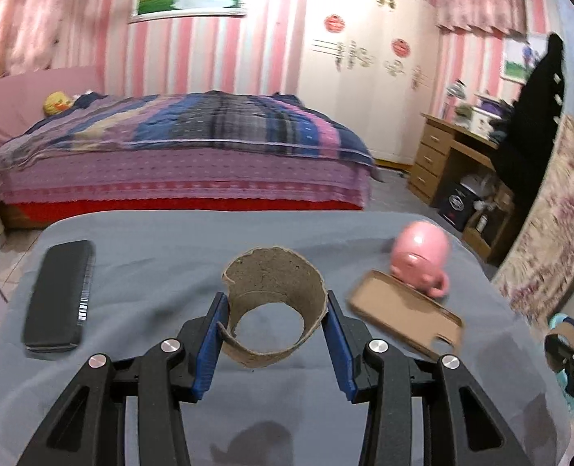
1. The desk at (159, 271) is how far from the camera? No need to be exact. Answer in a sentence.
The depth is 0.25 m.
2. Say the depth of pixel (299, 25). No need to be exact. Tell me briefly.
2.00 m from the camera.
3. How far does the camera sit from pixel (132, 63)? No need to be exact. Tell me briefly.
Somewhere near 1.95 m.
4. For this image, determine the depth of pixel (313, 218). No need to be exact. Answer in a sentence.
That's 0.38 m.
5. Give me the range from the camera to pixel (219, 90). No need to be exact. Tell me briefly.
2.41 m, roughly.
